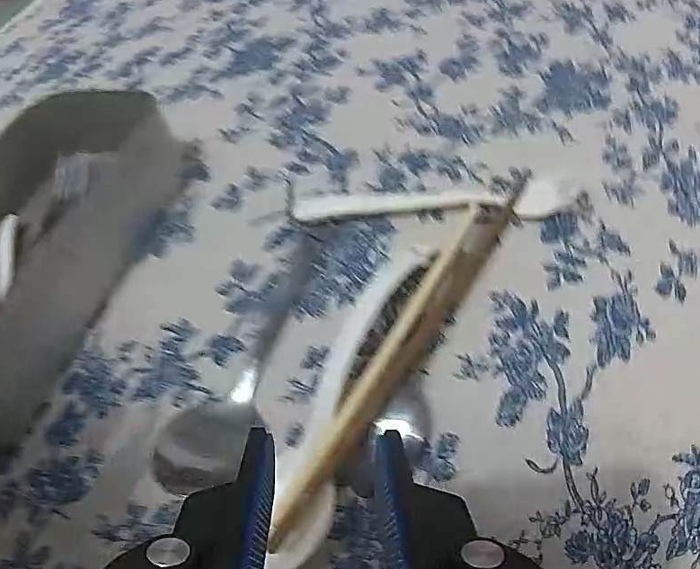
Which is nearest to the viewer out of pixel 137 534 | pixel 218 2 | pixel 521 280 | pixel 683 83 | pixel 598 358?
pixel 137 534

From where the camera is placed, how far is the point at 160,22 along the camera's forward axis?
47.2cm

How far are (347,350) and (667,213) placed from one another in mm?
181

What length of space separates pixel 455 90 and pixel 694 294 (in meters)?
0.190

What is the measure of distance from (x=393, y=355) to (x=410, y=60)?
0.234 m

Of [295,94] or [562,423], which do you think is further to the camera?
[295,94]

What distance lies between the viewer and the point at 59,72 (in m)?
0.454

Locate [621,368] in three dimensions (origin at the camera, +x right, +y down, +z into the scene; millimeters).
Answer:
(112, 33, 207)

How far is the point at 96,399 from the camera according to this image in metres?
0.232

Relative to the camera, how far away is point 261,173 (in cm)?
30.7

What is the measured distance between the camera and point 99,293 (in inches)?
10.25

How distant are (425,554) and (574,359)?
156mm

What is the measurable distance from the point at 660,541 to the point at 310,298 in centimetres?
18.0

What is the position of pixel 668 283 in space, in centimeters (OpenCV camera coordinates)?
(14.8, -0.2, 22.7)

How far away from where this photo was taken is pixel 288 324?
0.795 ft

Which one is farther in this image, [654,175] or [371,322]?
[654,175]

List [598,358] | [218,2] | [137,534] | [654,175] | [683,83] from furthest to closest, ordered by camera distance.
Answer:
1. [218,2]
2. [683,83]
3. [654,175]
4. [598,358]
5. [137,534]

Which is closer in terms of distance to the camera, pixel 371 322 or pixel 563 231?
pixel 371 322

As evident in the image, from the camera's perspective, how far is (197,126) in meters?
0.347

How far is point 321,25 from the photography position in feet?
1.339

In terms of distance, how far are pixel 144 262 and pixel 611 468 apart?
0.793 ft

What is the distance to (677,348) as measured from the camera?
0.207 meters

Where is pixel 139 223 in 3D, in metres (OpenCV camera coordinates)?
(-0.112, -0.033, 0.279)
